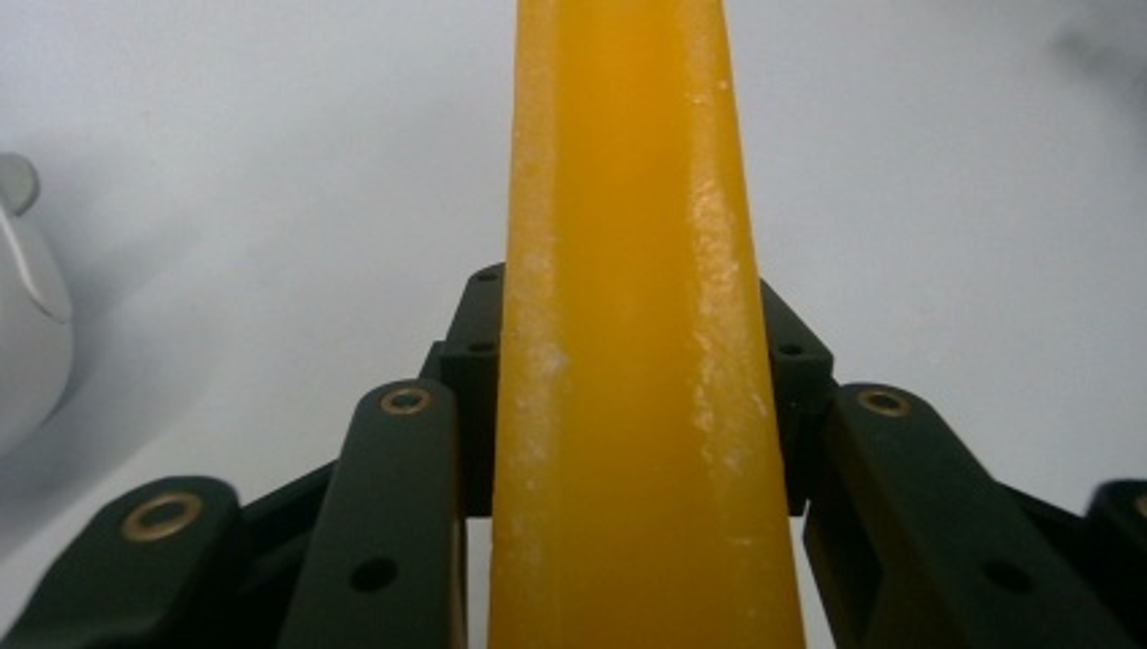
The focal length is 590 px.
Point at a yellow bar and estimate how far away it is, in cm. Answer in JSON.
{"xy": [642, 553], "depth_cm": 6.7}
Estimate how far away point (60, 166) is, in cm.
21.1
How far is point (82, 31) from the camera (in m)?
0.228
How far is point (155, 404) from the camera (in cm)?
18.8
